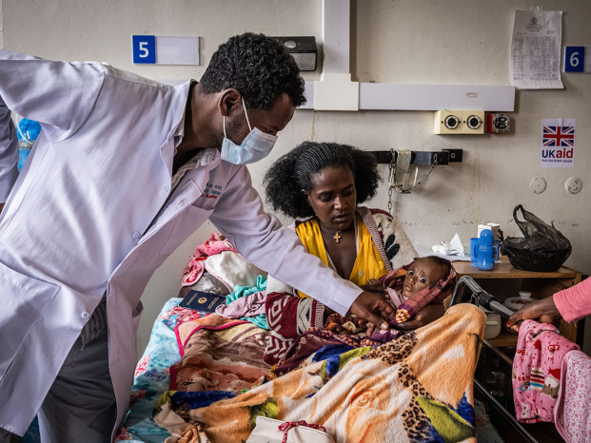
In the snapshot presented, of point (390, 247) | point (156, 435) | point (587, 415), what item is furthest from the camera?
point (390, 247)

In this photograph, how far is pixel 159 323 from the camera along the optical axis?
248 cm

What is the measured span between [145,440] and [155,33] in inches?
104

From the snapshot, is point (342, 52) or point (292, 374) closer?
point (292, 374)

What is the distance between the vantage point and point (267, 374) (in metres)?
1.86

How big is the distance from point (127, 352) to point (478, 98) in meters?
2.90

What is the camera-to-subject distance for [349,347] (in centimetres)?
162

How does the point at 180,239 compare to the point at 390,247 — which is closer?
the point at 180,239

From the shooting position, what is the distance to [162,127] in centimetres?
143

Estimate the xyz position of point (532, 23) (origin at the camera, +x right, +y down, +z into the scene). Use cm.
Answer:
(171, -143, 326)

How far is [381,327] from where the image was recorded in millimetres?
1674

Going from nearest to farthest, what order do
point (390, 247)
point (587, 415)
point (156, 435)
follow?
point (587, 415) < point (156, 435) < point (390, 247)

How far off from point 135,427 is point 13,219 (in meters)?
0.75

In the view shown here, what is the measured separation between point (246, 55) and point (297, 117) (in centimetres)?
188

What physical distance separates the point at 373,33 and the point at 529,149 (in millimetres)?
1455

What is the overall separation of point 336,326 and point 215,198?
0.71m

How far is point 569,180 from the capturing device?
3.42 m

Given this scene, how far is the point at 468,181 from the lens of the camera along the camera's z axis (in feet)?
11.1

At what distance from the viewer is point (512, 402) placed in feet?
8.25

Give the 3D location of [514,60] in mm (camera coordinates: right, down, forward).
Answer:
(1594, -1174, 3289)

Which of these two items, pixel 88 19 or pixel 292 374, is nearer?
pixel 292 374

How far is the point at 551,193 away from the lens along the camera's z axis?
3438 mm

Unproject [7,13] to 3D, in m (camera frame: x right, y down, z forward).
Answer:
(-1.91, -1.38, 3.05)
